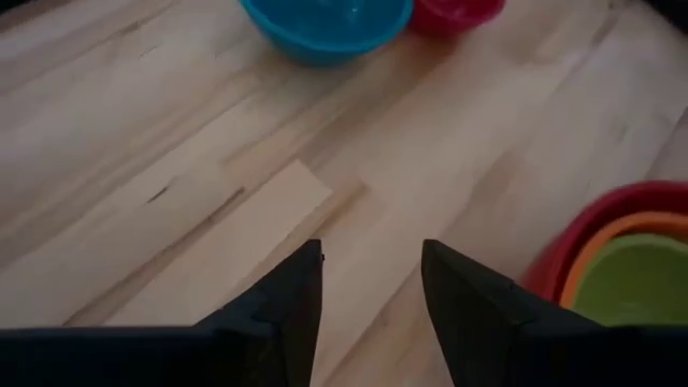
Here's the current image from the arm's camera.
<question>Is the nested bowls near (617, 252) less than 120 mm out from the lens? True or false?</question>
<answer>False.</answer>
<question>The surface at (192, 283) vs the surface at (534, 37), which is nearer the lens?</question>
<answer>The surface at (192, 283).</answer>
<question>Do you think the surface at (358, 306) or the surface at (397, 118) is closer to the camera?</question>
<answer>The surface at (358, 306).</answer>
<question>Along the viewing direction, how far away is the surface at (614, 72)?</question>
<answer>438 mm.</answer>
